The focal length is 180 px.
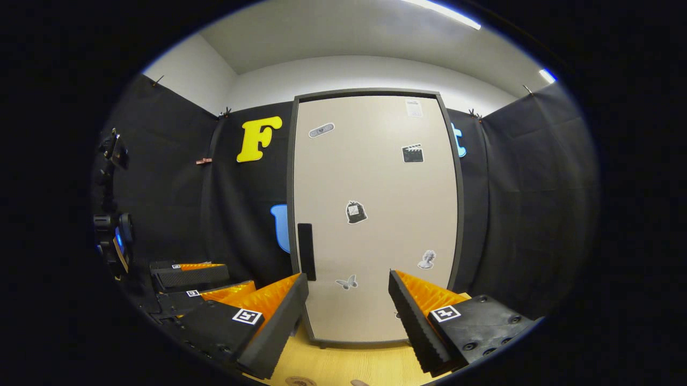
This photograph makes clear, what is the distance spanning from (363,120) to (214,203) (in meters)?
1.137

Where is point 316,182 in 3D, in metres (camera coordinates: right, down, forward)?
(-0.059, -0.037, 0.360)

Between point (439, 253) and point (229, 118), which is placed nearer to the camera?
point (439, 253)

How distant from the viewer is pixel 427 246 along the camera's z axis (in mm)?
314

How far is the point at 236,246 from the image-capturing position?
907 mm

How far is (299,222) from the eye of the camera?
35.8 centimetres

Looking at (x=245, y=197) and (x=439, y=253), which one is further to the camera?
(x=245, y=197)

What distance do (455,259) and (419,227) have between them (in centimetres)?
12.7

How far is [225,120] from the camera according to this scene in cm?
104.0

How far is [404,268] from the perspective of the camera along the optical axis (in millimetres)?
320

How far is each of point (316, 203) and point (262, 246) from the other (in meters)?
0.744

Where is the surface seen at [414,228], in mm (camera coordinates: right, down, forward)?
(140, 71, 322)

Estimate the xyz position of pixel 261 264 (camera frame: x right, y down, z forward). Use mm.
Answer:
(-504, 461, 878)

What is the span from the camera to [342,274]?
1.112 feet

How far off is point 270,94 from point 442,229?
5.251 ft

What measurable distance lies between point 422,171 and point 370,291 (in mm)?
319

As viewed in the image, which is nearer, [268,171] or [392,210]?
[392,210]

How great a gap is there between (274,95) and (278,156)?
0.751 m

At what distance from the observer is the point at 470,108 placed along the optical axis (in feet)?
3.136

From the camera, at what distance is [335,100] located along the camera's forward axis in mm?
374

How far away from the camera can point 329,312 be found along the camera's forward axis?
0.340 meters
